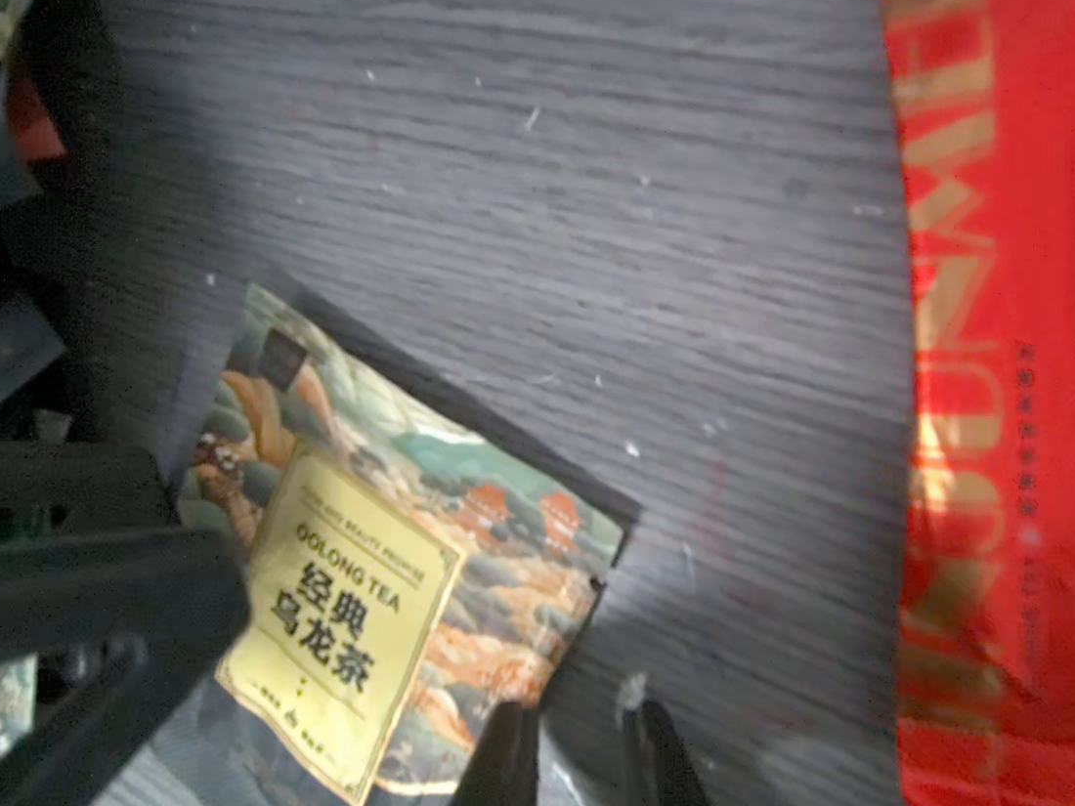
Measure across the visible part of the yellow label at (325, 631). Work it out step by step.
Physical size ~ 4.8 cm
Edge pixels: (280, 741), (381, 496)
Size in the image = sqrt((381 - 280)**2 + (741 - 496)**2) = 265 px
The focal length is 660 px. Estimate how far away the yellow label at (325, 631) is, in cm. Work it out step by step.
Distance = focal length * physical size / size in the image = 660 * 4.8 / 265 = 12.0 cm
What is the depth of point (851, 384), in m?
0.085
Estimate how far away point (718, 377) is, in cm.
9.1
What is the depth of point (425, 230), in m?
0.109
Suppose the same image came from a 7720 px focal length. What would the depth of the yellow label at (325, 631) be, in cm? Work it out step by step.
Distance = focal length * physical size / size in the image = 7720 * 4.8 / 265 = 139.8 cm
